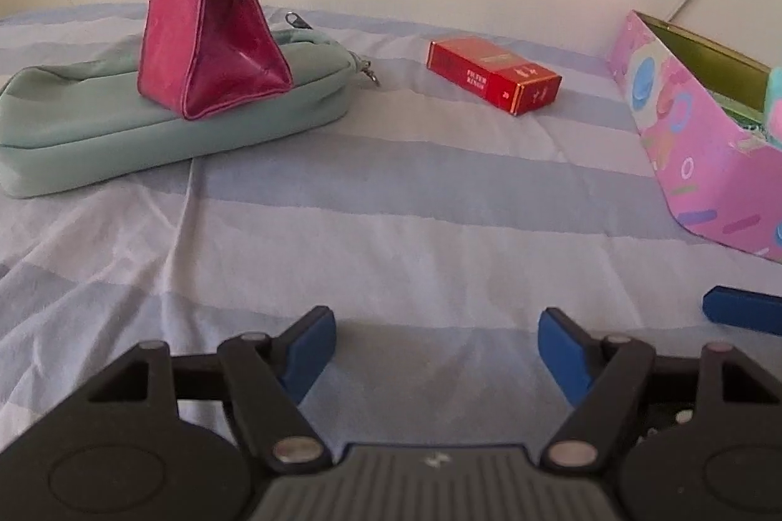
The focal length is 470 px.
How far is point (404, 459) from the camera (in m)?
0.06
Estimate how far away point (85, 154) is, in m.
0.17
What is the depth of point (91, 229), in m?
0.16
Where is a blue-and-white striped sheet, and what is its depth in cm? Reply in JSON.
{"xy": [385, 230], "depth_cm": 20.4}
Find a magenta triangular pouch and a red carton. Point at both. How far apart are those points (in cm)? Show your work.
Magenta triangular pouch: pixel (212, 48), depth ≈ 16.6 cm
Red carton: pixel (494, 75), depth ≈ 30.6 cm
Offset in the image plane ≈ 13.2 cm
Depth offset = 30.6 - 16.6 = 14.0 cm
Straight-line distance = sqrt(offset in the image plane^2 + depth offset^2) = sqrt(13.2^2 + 14.0^2) = 19.2 cm
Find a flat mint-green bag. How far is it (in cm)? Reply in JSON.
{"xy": [166, 118], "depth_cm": 18.8}
